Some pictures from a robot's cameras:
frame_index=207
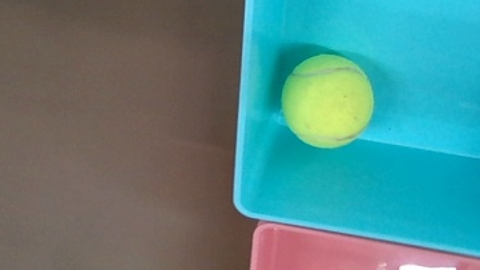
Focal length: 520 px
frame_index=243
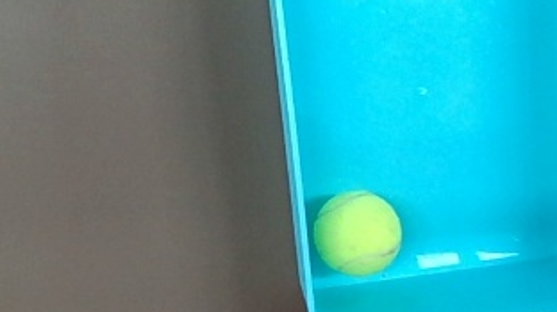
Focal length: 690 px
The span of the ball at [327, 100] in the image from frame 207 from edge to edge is 6 cm.
